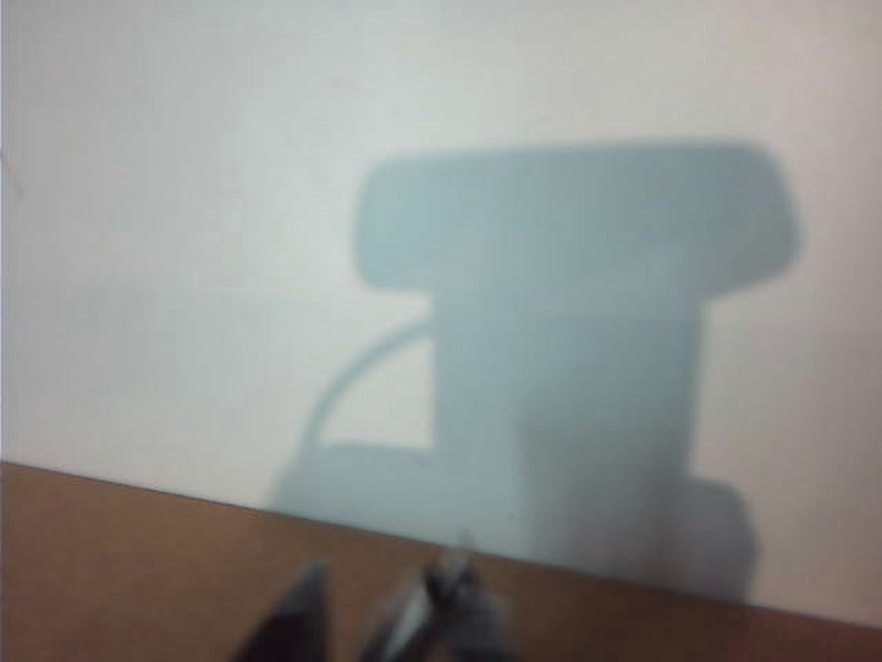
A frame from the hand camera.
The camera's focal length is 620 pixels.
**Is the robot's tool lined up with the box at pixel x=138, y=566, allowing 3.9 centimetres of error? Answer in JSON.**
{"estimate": false}

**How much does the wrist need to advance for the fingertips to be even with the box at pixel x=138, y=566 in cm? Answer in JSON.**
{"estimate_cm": 3.9}

